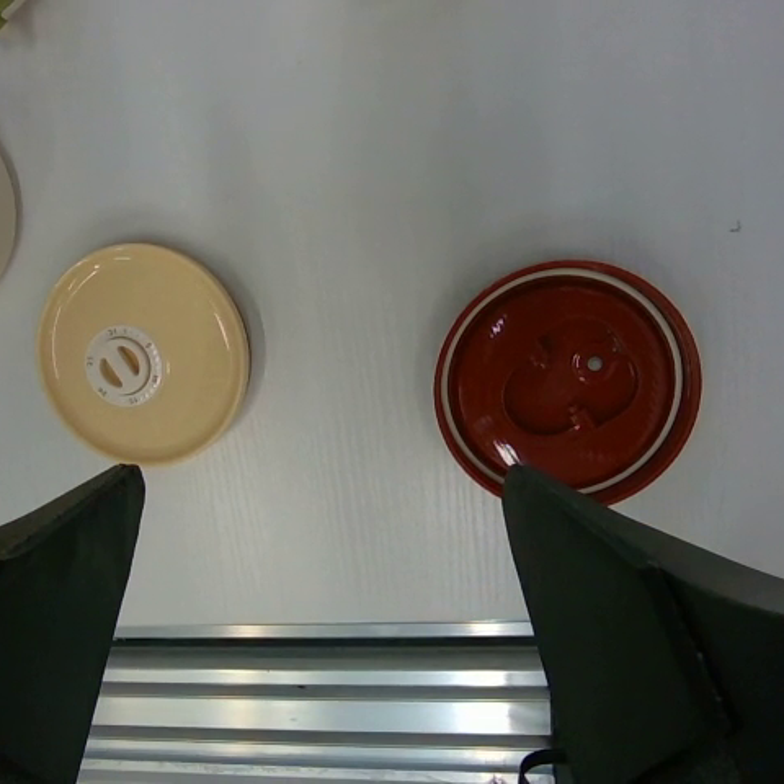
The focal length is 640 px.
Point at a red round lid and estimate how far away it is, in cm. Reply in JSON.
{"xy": [567, 376], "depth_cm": 29.9}
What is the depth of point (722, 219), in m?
0.28
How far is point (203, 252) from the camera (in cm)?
32.2
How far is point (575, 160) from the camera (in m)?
0.29
